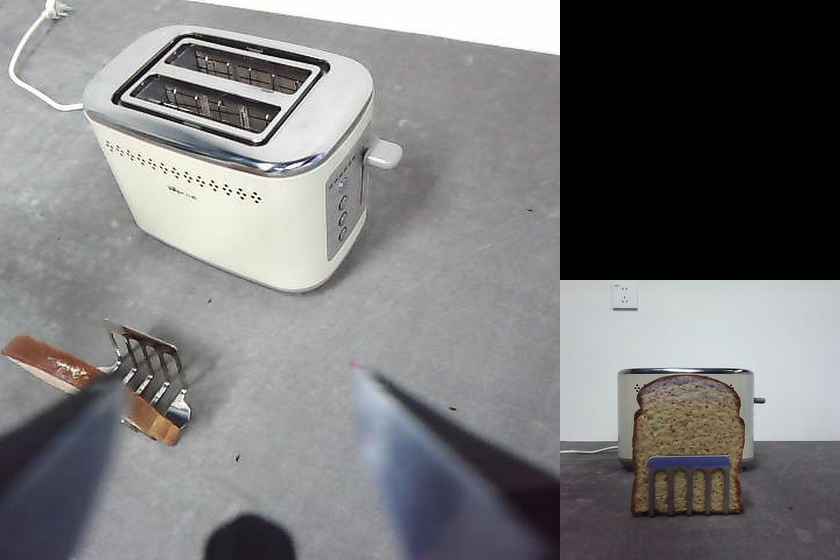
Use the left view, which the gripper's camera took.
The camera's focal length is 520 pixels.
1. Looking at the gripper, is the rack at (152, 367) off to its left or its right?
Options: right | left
left
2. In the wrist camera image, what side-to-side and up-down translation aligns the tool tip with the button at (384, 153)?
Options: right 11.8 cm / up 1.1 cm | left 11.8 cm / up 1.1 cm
right 11.8 cm / up 1.1 cm
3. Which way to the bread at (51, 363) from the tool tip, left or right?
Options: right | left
left
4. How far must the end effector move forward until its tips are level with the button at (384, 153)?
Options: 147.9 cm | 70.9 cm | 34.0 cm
34.0 cm
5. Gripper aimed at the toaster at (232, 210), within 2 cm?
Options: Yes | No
No
